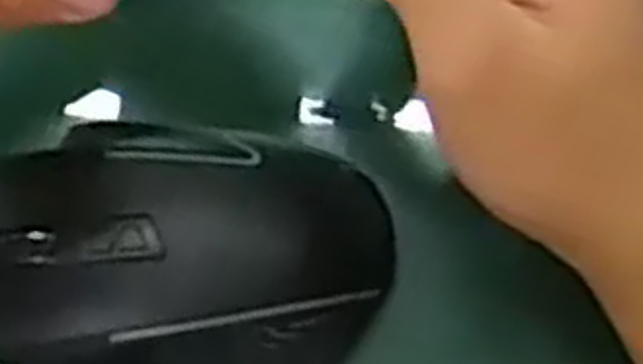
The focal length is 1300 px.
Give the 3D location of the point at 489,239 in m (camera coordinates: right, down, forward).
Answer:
(0.050, 0.017, 0.385)

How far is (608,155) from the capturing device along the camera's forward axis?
303mm

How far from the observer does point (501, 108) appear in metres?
0.297

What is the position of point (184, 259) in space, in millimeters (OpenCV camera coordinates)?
(-37, 21, 351)

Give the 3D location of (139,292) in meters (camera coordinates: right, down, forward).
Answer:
(-0.049, 0.030, 0.352)

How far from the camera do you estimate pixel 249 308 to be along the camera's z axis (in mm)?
349

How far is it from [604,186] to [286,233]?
90 millimetres

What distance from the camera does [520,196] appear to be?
30.8cm

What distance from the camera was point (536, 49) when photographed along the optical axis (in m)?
0.291

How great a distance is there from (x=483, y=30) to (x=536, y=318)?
11.7cm

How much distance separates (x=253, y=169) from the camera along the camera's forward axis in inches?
13.97

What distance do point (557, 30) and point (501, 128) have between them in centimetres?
2.6

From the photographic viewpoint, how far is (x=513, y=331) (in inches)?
14.83

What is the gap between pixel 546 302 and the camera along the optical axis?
37.5cm

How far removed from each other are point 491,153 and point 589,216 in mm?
30

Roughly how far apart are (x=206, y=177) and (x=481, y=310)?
9.2cm

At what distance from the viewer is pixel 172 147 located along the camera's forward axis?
0.362 m

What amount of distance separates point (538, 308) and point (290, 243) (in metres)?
0.079
